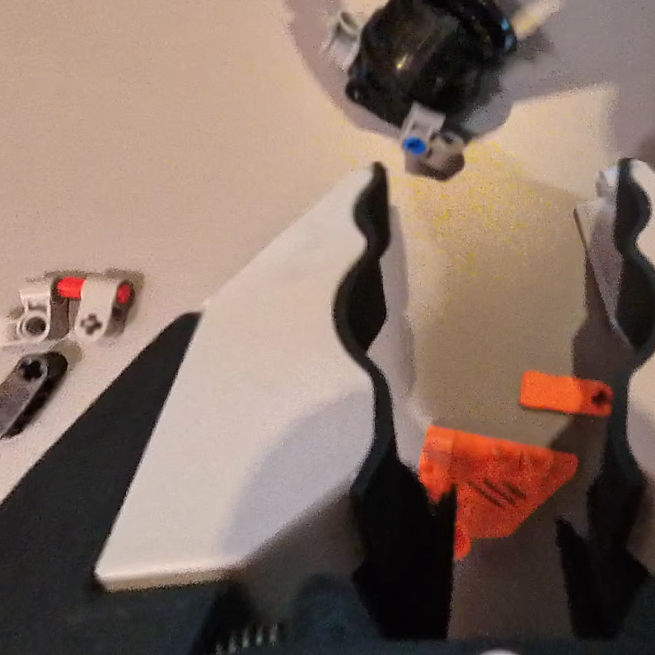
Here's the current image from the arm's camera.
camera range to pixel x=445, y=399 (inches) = 7
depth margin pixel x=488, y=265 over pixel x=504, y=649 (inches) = 4
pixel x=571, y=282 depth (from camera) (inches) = 6
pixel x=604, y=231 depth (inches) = 6
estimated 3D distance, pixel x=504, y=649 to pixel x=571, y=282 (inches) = 5
